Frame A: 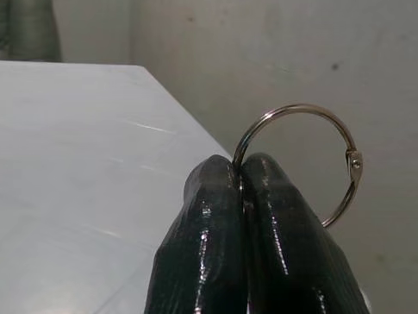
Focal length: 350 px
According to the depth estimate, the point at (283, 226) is 7 centimeters from the camera.
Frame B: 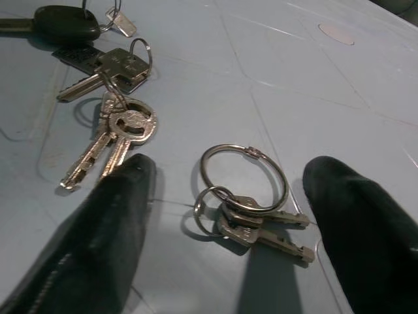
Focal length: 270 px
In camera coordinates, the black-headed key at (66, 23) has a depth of 14 centimeters.
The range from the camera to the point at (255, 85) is 19 centimeters.
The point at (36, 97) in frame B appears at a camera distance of 12 centimeters.
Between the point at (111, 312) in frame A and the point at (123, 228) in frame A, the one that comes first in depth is the point at (111, 312) in frame A.
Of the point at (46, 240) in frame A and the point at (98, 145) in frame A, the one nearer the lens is the point at (46, 240) in frame A.
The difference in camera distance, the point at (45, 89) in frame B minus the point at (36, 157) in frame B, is 2 centimeters.
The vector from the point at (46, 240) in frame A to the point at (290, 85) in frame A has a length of 42 centimeters.
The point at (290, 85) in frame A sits 56 centimeters from the camera.
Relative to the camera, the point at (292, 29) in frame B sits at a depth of 28 centimeters.
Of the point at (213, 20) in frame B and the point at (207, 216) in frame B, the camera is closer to the point at (207, 216) in frame B.
